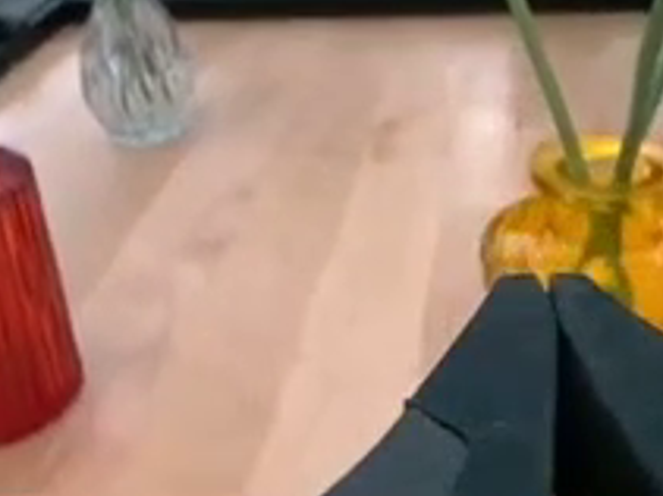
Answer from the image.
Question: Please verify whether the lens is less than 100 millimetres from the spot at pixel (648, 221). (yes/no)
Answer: no

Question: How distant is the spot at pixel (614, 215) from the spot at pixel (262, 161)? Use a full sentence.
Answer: Between the spot at pixel (262, 161) and the spot at pixel (614, 215), the distance is 286 millimetres.

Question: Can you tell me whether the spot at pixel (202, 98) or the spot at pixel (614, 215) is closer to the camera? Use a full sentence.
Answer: Measured from the camera, the closer of the spot at pixel (202, 98) and the spot at pixel (614, 215) is the spot at pixel (614, 215).

